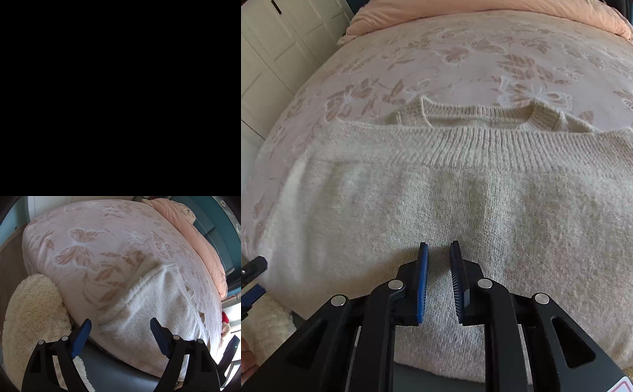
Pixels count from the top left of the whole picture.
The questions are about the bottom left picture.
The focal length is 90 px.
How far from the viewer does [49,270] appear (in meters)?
0.128

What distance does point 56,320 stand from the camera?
108mm

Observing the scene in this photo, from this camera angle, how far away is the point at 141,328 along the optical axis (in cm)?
13.3

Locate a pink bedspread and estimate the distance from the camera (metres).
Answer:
(90, 248), 0.168 metres

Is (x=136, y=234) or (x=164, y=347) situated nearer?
(x=164, y=347)

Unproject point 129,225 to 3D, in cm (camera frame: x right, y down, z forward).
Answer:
(3.0, -23.2, 25.2)

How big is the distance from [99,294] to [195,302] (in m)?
0.355

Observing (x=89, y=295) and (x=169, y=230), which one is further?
(x=169, y=230)

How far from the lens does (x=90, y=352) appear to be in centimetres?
15.0

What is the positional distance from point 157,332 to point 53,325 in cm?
13.3

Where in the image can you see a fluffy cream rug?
(34,309)

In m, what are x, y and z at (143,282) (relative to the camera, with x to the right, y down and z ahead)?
(0.037, -0.019, 0.145)

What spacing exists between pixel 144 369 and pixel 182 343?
0.167m

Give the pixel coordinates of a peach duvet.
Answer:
(196,241)

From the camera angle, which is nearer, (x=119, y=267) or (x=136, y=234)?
(x=119, y=267)

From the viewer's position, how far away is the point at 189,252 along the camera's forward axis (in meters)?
0.468

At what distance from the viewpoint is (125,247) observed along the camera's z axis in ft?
0.679

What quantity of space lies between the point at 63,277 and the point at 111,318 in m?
0.107

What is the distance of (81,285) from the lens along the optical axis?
14.5cm

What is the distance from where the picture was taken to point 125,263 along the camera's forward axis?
19.1 centimetres
